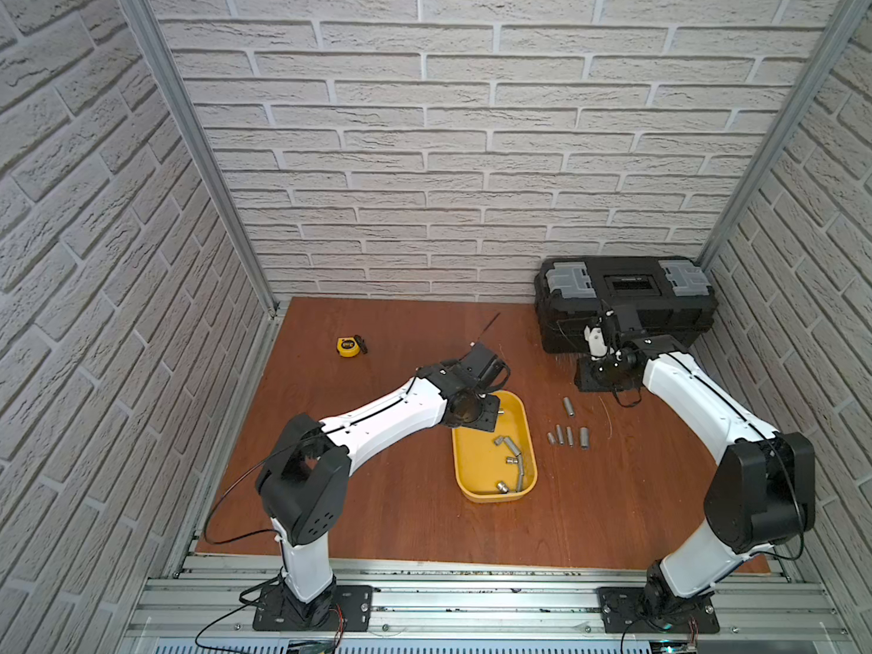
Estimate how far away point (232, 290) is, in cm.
106.8
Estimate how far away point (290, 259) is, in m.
1.153
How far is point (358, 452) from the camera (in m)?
0.495
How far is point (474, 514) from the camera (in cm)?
86.6
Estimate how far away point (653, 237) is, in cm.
110.0
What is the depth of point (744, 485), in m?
0.455
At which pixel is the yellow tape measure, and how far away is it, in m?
(348, 347), 1.103 m
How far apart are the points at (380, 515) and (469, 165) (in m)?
0.772
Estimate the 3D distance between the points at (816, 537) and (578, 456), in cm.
44.2
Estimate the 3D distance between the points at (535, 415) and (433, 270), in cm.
48.1
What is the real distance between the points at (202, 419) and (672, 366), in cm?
93.9
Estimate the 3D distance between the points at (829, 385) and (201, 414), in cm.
124.4
